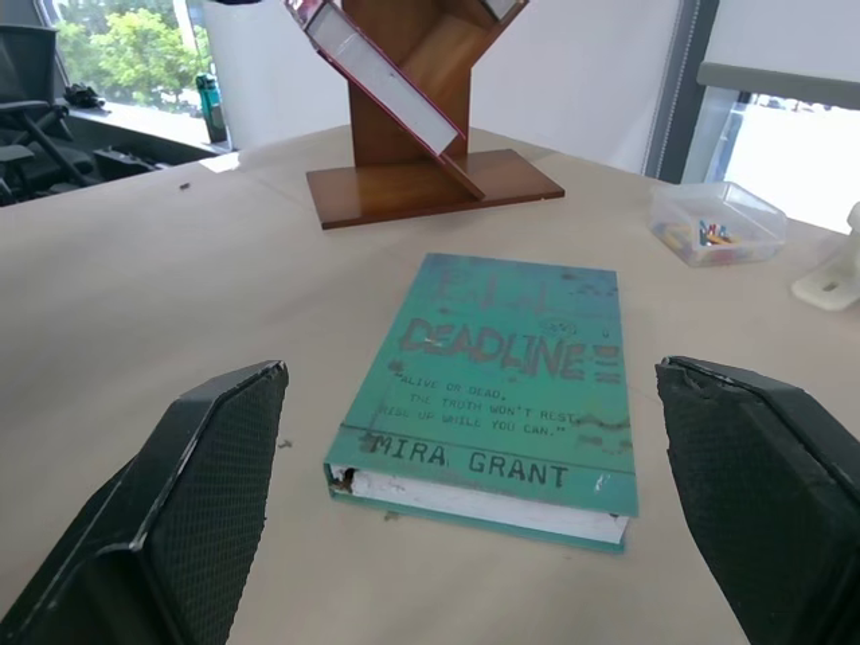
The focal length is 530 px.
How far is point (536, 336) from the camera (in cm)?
35.0
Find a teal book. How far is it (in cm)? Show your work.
Location: (488, 419)
Opposite edges: (370, 369), (629, 414)
Size in pixels = √((629 - 370)² + (414 - 369)²) = 263 px
Actual size ≈ 15.4 cm
Distance = focal length · actual size / size in pixels = 530 · 15.4 / 263 = 31.0 cm
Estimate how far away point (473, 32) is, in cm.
52.0
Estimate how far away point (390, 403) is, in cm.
30.5
